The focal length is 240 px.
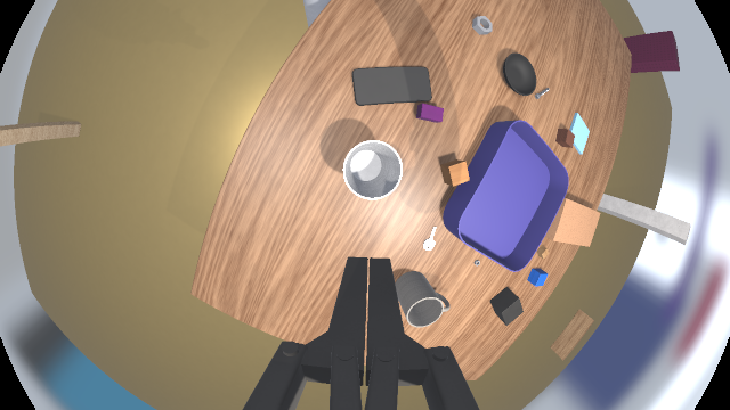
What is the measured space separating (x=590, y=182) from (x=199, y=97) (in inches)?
68.84

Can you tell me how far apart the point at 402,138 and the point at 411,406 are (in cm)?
268.3

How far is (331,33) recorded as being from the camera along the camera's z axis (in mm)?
356

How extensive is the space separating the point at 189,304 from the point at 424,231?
5.586 ft

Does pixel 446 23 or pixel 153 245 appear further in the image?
pixel 153 245

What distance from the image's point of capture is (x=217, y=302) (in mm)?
456

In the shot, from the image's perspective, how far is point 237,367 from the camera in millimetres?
1470

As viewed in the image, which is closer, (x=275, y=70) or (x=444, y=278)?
(x=444, y=278)

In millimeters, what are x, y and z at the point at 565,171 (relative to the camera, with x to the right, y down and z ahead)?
(463, -78, 420)

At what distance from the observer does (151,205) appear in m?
1.090

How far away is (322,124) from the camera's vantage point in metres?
0.398

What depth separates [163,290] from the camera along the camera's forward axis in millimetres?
1233

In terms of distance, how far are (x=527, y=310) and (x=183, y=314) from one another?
2.047 meters

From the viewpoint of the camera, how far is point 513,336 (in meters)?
0.627

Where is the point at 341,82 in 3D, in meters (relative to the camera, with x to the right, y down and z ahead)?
(-0.041, -0.214, 0.384)

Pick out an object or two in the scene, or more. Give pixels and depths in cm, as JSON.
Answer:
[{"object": "block", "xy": [430, 113], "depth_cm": 39.1}, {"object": "bin", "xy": [508, 195], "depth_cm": 47.8}, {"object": "key", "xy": [430, 240], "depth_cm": 47.8}, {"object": "bowl", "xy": [519, 74], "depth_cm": 41.1}, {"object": "cup", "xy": [372, 170], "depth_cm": 42.6}, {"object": "phone", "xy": [391, 84], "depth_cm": 38.7}]

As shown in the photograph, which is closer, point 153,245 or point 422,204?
point 422,204

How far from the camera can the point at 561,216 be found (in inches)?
18.12
